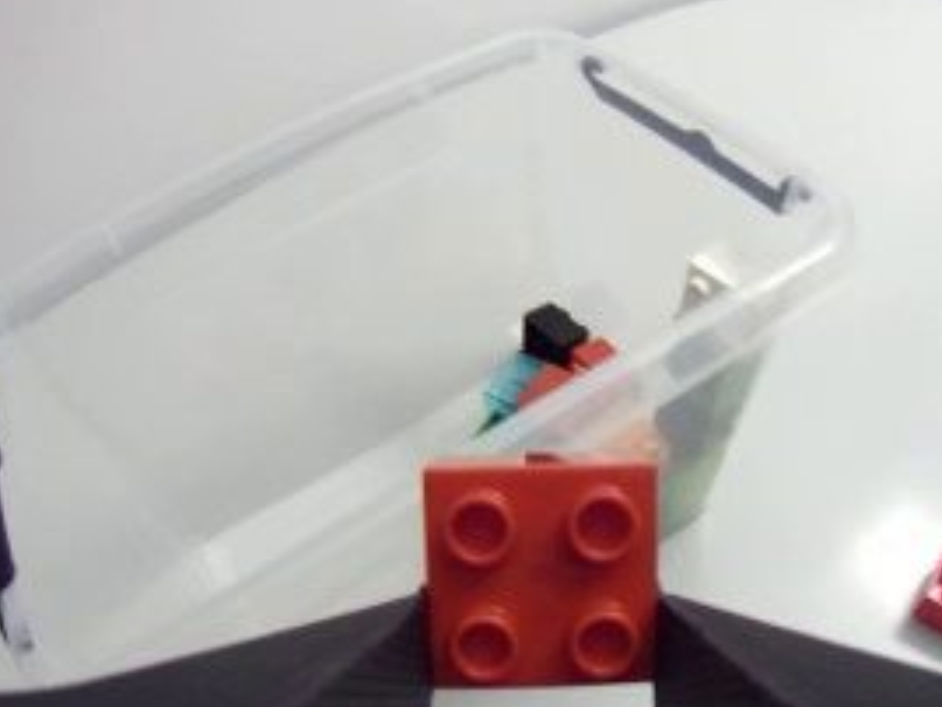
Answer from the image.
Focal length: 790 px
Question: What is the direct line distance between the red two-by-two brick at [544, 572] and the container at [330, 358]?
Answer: approximately 27.9 cm

